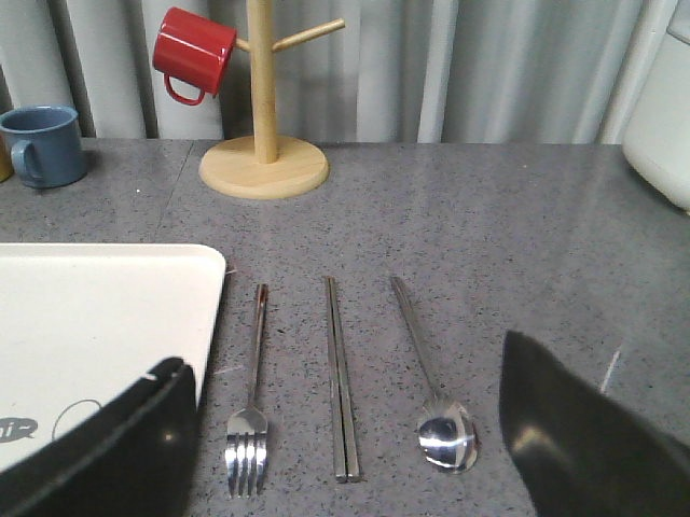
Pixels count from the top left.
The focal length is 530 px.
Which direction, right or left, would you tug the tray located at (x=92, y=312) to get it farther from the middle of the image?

left

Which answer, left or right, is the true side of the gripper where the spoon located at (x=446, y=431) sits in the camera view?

right

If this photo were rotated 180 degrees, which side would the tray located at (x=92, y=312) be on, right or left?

right

